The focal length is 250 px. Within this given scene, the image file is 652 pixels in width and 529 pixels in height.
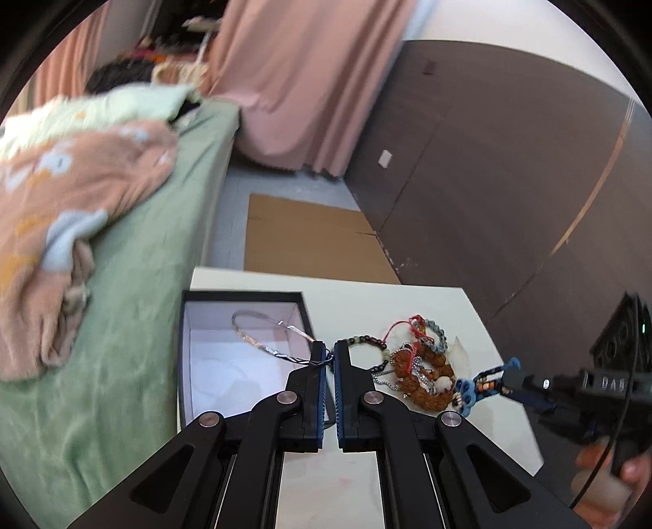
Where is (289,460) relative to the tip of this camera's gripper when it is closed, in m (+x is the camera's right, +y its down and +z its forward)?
(-0.032, 0.111, 0.037)

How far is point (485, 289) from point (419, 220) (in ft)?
1.463

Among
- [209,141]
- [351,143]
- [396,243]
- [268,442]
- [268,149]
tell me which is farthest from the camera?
[351,143]

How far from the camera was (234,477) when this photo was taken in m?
0.046

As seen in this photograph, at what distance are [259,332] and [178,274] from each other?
0.418ft

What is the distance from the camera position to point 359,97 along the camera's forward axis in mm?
1221

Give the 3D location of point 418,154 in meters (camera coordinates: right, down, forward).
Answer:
(0.425, -0.604, 1.009)

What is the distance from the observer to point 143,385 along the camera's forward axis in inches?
6.42

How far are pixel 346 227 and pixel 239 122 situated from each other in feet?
2.749

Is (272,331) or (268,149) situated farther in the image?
(268,149)

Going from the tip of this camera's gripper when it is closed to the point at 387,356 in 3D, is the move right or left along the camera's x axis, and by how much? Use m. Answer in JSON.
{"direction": "right", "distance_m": 0.068}

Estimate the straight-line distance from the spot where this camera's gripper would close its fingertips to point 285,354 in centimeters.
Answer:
11.8

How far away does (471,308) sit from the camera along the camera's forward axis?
0.392 m

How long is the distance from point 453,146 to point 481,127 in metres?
0.160

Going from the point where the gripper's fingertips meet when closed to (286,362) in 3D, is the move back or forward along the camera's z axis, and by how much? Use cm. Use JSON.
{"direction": "forward", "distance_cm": 10.1}

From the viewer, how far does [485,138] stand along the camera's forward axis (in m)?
0.664

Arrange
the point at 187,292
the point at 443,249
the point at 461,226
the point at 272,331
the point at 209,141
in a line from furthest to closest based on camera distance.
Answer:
1. the point at 443,249
2. the point at 461,226
3. the point at 209,141
4. the point at 272,331
5. the point at 187,292

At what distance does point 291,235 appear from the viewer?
1.106 meters

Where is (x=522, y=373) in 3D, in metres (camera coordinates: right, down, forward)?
(0.157, 0.074, 0.148)

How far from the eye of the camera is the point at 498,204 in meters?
0.649

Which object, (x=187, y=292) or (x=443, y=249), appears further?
(x=443, y=249)

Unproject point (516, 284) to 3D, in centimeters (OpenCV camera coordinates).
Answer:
(56.1, 0.4, 59.4)

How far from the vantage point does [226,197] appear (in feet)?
3.771

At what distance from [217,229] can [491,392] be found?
1062 millimetres

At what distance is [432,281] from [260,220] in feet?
2.611

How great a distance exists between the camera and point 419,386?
9.19 inches

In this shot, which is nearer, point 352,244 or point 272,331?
point 272,331
